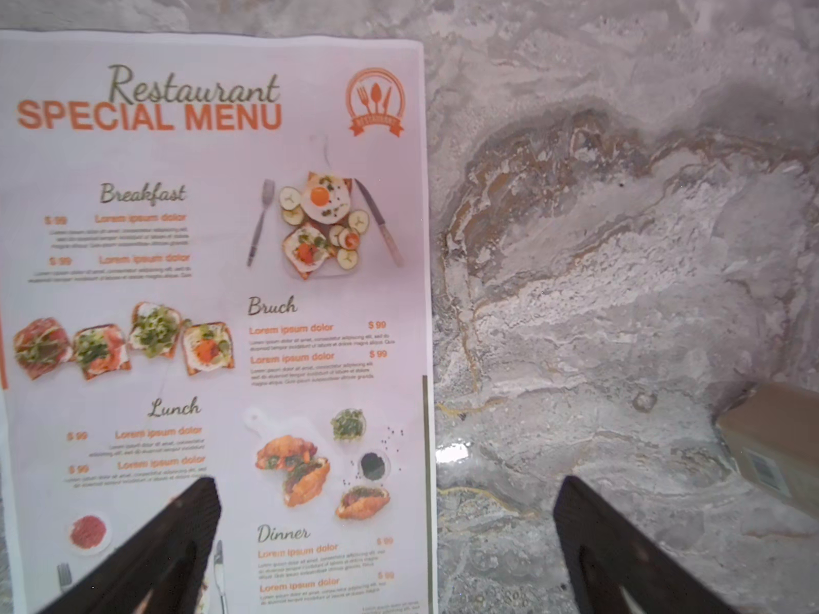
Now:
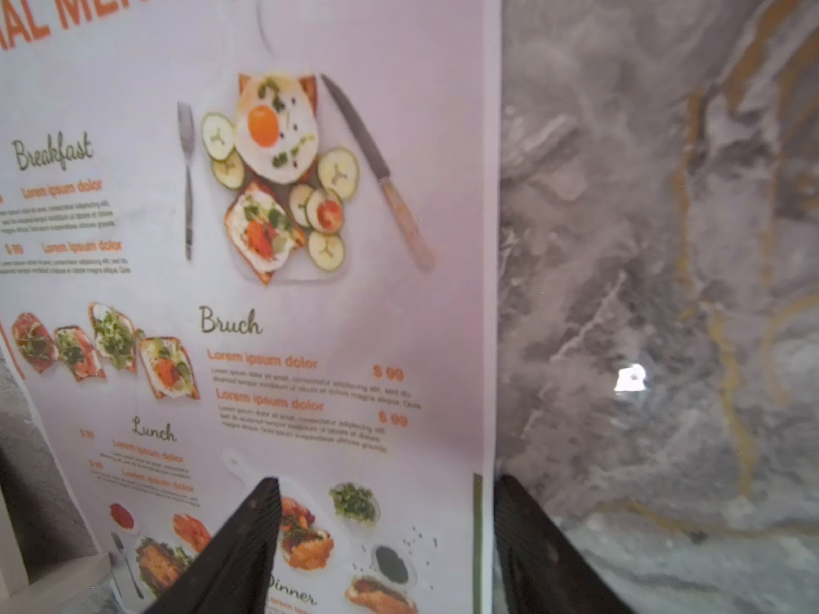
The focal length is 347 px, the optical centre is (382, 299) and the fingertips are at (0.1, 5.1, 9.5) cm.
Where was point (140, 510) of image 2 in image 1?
[122, 510]
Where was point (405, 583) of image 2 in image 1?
[382, 477]
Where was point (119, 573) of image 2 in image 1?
out of view
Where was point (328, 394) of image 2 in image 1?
[338, 345]
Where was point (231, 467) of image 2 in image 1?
[250, 423]
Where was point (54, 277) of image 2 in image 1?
[102, 284]
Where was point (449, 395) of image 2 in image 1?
[409, 332]
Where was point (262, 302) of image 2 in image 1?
[300, 290]
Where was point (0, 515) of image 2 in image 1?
out of view
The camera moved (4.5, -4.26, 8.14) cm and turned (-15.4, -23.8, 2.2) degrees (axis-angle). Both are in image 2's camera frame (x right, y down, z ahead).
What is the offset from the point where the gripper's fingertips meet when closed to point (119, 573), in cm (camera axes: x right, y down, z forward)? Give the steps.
Same point in image 1: out of view, so can't triangulate
Estimated depth ≈ 19.4 cm
Right of the camera ≈ -14.8 cm
Down from the camera ≈ 14.3 cm
Offset = (right, down, depth) - fingertips = (-14.8, 14.3, 19.4) - (0.1, 5.1, 9.5) = (-14.9, 9.2, 9.9) cm
Between the fingers? no
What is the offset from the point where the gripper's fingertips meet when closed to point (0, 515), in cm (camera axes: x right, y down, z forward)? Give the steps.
Same point in image 1: out of view, so can't triangulate
Estimated depth ≈ 18.6 cm
Right of the camera ≈ -20.6 cm
Down from the camera ≈ 10.8 cm
Offset = (right, down, depth) - fingertips = (-20.6, 10.8, 18.6) - (0.1, 5.1, 9.5) = (-20.7, 5.7, 9.1) cm
Between the fingers? no
